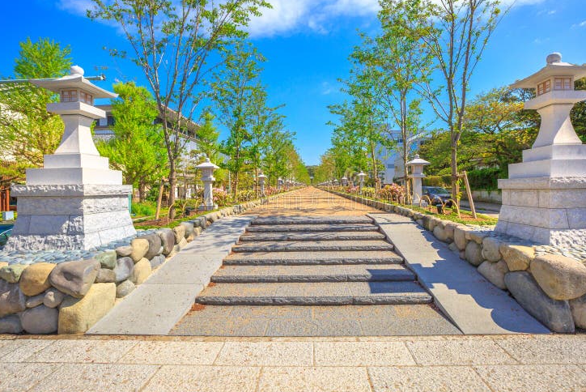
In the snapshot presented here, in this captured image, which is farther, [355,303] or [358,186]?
[358,186]

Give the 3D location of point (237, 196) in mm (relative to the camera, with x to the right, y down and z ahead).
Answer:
(-2628, 6, 13438)

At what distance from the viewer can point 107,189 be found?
483 centimetres

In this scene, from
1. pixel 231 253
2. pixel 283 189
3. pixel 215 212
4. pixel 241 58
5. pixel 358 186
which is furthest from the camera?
pixel 283 189

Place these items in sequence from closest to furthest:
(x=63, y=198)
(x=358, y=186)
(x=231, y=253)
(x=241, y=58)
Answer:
(x=63, y=198) < (x=231, y=253) < (x=241, y=58) < (x=358, y=186)

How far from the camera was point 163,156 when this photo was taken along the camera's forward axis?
18.0 m

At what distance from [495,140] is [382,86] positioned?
11773mm

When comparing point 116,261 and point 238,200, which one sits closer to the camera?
point 116,261

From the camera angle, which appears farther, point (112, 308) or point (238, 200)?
point (238, 200)

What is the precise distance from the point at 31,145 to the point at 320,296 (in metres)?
15.3

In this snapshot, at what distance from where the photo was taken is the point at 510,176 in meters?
4.88

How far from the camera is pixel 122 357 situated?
3.12 meters

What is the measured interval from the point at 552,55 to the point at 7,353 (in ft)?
27.6

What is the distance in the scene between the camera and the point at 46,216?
4.53m

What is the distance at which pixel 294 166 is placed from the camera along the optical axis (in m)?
44.3

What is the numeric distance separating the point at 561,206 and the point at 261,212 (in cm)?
823

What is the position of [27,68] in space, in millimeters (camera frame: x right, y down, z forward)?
(-11630, -5617, 12572)

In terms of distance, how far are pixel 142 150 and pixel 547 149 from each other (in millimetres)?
18638

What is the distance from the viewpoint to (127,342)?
343 centimetres

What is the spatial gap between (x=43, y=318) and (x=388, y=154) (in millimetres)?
17191

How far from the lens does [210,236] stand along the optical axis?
22.6 ft

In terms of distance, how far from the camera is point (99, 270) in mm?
3913

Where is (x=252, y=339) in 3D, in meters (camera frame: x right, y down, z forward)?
(-0.48, 1.72, 3.43)
